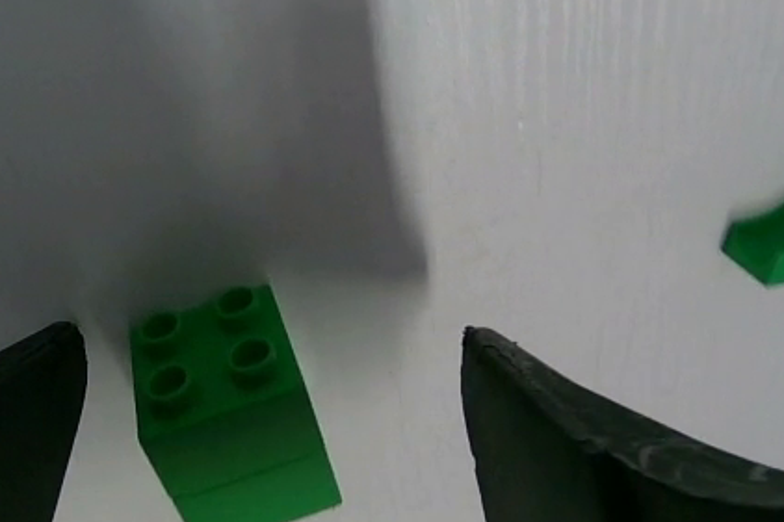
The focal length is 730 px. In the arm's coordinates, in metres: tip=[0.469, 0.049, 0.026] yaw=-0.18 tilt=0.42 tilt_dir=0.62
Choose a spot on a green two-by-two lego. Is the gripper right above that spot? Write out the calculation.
Green two-by-two lego: at (233, 409)
Where the gripper would land: (270, 341)
Error right in the image: about -0.012 m
Error up in the image: about 0.003 m
Image right, in the arm's axes = (cos(yaw), sin(yaw)) = (cos(-0.18), sin(-0.18)) = (0.984, -0.179)
Image up, in the arm's axes = (-sin(yaw), cos(yaw)) = (0.179, 0.984)
Move = error right * image right + error up * image up = -0.012 * (0.984, -0.179) + 0.003 * (0.179, 0.984) = (-0.011, 0.005) m
Goal = tip + move = (0.469, 0.049) + (-0.011, 0.005) = (0.458, 0.054) m
Length of the move = sqrt((-0.011)^2 + 0.005^2) = 0.012 m
Lined up (within 0.02 m)? 0.012 < 0.02, so yes
